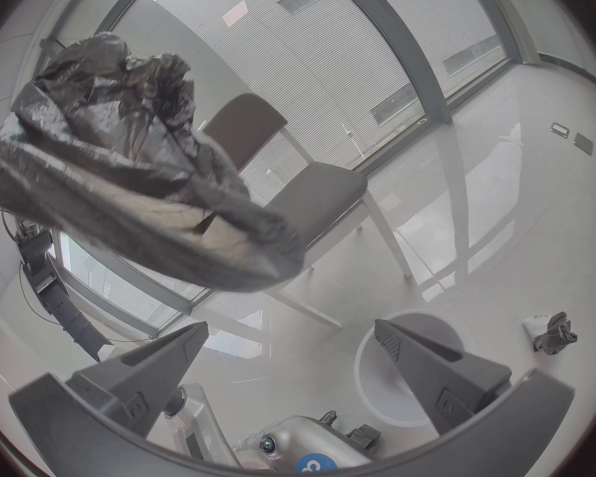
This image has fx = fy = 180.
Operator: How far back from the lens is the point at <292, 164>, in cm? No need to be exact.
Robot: The camera sees the point at <292, 164> at a depth of 108 cm.
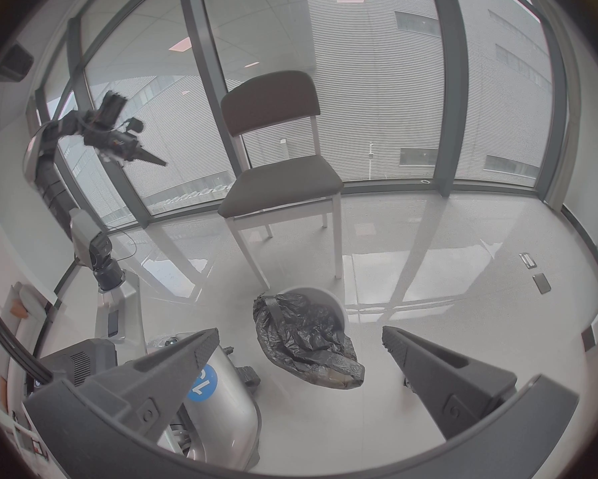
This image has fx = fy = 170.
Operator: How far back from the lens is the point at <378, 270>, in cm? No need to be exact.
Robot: The camera sees the point at <378, 270> at a depth of 74 cm.
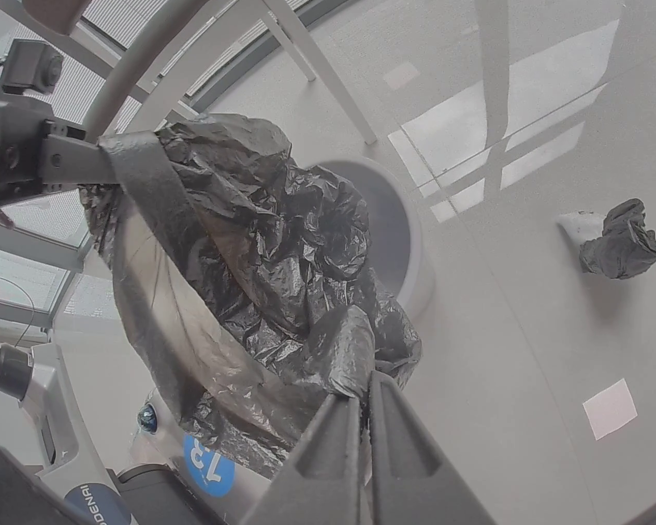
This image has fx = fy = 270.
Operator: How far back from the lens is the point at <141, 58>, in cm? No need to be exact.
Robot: The camera sees the point at <141, 58> at a depth of 25 cm.
